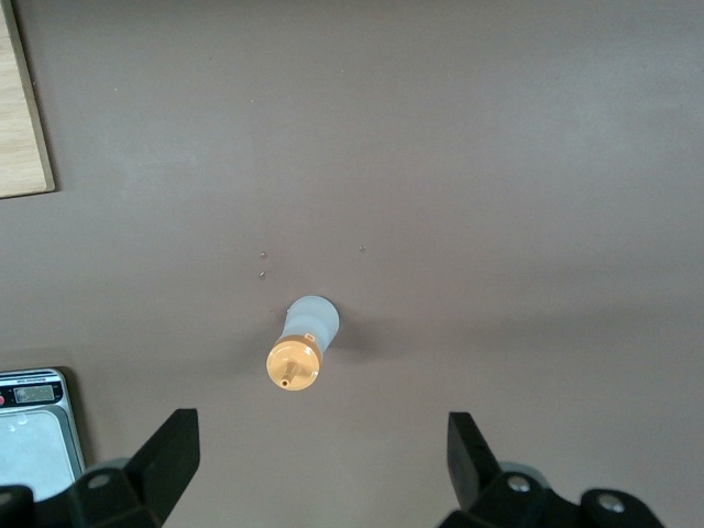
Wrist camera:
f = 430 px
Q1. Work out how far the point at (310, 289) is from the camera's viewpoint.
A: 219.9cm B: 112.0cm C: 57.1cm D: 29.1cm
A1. C

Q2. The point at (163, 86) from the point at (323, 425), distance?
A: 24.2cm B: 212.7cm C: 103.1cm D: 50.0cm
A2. D

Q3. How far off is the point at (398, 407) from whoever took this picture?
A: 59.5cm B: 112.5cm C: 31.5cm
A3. A

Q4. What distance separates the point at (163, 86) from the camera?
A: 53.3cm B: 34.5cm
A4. A

